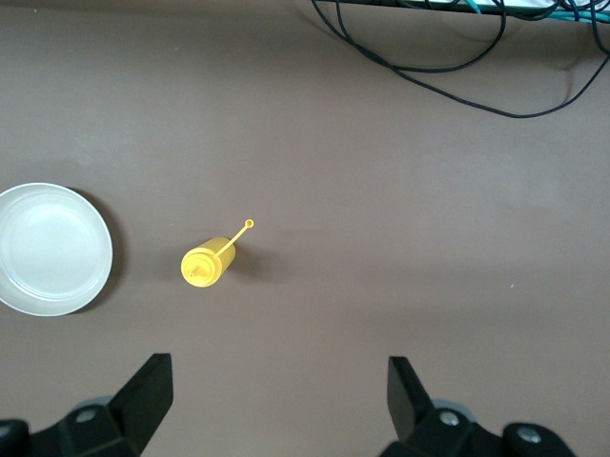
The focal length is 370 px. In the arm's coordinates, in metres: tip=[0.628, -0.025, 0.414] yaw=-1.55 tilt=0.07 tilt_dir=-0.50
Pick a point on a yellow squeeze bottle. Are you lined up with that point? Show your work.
Yellow squeeze bottle: at (206, 262)
Going straight down, the gripper lands at: (289, 253)
Offset right in the image ≈ -0.096 m
Offset up in the image ≈ 0.009 m (as if seen from straight overhead; perspective puts the point's pixel below the landing spot)
Image right, in the arm's axes = (cos(yaw), sin(yaw)) = (cos(-1.55), sin(-1.55)) = (0.021, -1.000)
Image up, in the arm's axes = (-sin(yaw), cos(yaw)) = (1.000, 0.021)
Move = offset right · image right + offset up · image up = -0.096 · (0.021, -1.000) + 0.009 · (1.000, 0.021) = (0.007, 0.096) m
New position = tip + move = (0.628, -0.025) + (0.007, 0.096) = (0.635, 0.071) m
Distance to move = √(0.007² + 0.096²) = 0.096 m
Lined up (within 0.02 m)? 0.096 ≥ 0.02, so no
